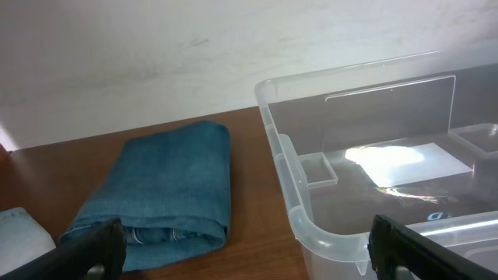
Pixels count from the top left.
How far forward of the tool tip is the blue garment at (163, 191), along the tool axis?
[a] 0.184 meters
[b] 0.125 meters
a

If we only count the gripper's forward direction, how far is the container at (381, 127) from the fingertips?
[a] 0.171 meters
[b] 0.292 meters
b

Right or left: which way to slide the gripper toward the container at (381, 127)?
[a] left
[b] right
b

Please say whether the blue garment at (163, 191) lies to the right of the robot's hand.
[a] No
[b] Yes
a

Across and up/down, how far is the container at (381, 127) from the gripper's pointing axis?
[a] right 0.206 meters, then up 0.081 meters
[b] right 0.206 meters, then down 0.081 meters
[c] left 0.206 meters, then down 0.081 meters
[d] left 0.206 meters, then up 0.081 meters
b

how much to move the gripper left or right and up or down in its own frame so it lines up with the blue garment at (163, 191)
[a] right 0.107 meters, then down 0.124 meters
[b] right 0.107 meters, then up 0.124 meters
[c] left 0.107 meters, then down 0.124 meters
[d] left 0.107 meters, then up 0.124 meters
c

